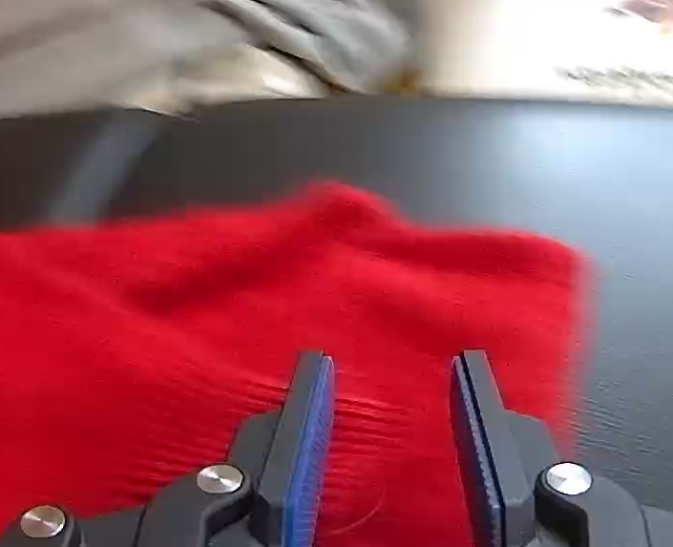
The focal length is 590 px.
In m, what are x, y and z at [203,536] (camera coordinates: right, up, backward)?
(-0.018, -0.035, -0.070)

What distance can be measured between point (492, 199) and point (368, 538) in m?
0.17

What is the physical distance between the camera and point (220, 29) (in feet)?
1.81

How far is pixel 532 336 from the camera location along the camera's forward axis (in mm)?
182

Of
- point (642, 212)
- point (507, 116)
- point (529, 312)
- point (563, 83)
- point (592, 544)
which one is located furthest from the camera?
point (563, 83)

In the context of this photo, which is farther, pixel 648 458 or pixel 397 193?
pixel 397 193

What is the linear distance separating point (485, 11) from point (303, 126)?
33.8 centimetres

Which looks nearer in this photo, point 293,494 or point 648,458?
point 293,494

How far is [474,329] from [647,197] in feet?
0.43

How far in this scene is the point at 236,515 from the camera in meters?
0.08

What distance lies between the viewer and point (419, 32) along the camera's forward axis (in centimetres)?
60.6

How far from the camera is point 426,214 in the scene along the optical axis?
260 mm

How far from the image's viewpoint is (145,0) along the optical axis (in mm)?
550

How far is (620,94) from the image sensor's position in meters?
0.46

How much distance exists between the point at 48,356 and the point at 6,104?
49.4 cm

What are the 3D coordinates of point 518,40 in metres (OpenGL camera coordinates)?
(0.171, 0.218, -0.502)

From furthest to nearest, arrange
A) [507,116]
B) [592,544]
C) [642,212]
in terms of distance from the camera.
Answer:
[507,116] → [642,212] → [592,544]

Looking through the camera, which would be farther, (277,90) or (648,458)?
(277,90)

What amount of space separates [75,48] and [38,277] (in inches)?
17.01

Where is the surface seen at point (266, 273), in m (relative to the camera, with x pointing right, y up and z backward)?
(-0.026, 0.000, -0.216)

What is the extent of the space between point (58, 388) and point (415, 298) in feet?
0.41

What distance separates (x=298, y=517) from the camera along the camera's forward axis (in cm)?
7.9

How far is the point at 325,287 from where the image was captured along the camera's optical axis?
208 mm
